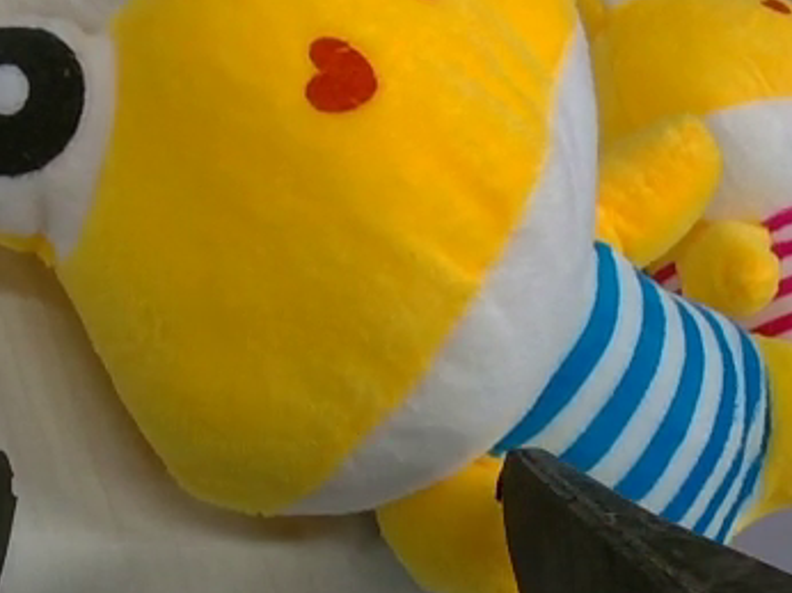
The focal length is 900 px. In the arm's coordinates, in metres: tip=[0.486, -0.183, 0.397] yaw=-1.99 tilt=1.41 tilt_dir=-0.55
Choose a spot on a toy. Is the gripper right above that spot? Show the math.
Toy: pixel (729, 56)
Spot straight below the gripper: (255, 463)
Gap right in the image ≈ 0.156 m
Gap up in the image ≈ 0.163 m
Image right, in the arm's axes = (cos(yaw), sin(yaw)) = (cos(-1.99), sin(-1.99)) = (-0.407, -0.913)
Image up, in the arm's axes = (-sin(yaw), cos(yaw)) = (0.913, -0.407)
Move = gap right × image right + gap up × image up = 0.156 × (-0.407, -0.913) + 0.163 × (0.913, -0.407) = (0.085, -0.209) m
New position = tip + move = (0.486, -0.183) + (0.085, -0.209) = (0.571, -0.392) m
Distance to move = √(0.085² + (-0.209)²) = 0.226 m
Lined up (within 0.02 m)? 0.226 ≥ 0.02, so no
